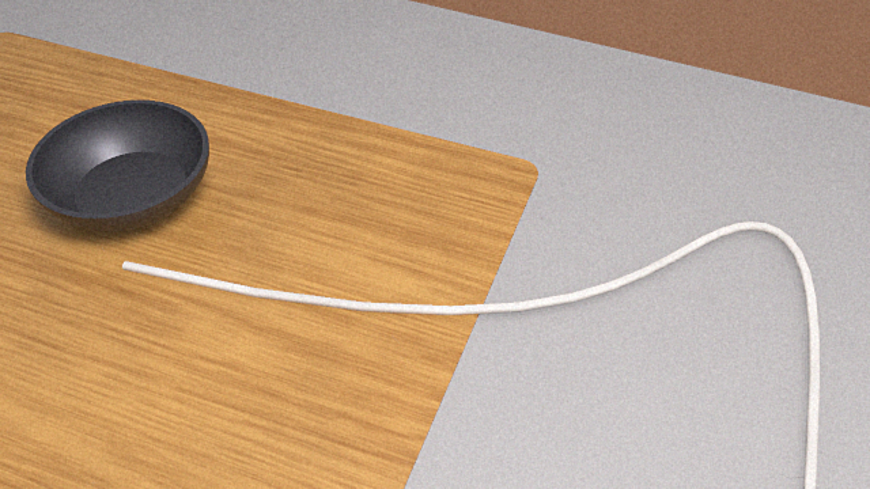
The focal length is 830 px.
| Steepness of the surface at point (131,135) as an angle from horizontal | 51° |
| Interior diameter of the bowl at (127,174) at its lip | 94 millimetres |
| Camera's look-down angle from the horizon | 48° |
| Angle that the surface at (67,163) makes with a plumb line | 38° |
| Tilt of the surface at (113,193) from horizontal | 0° |
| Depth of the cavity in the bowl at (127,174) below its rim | 26 millimetres |
